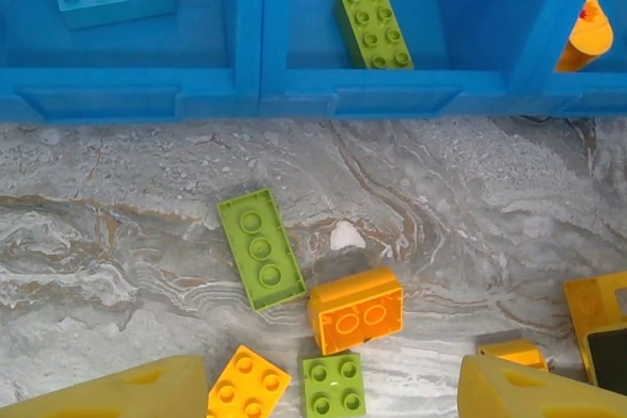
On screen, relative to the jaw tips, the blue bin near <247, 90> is higher.
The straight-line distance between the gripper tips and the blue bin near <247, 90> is 178 millimeters.
